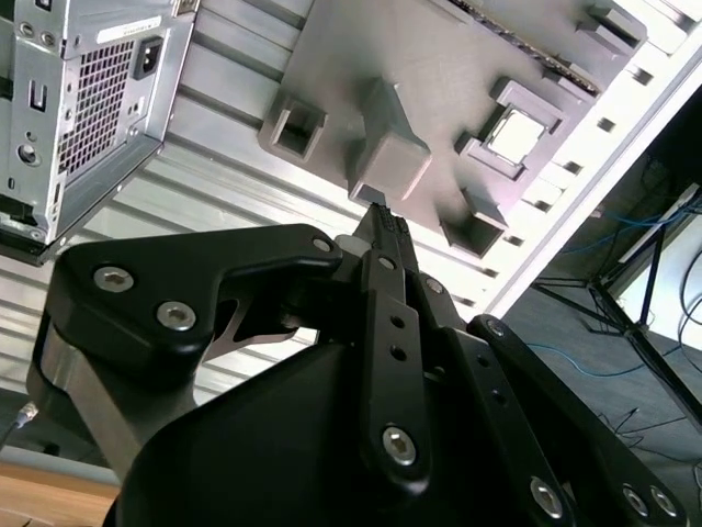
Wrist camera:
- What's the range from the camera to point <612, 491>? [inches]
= 3.0
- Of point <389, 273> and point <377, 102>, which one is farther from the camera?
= point <377, 102>
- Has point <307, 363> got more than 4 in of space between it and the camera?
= No
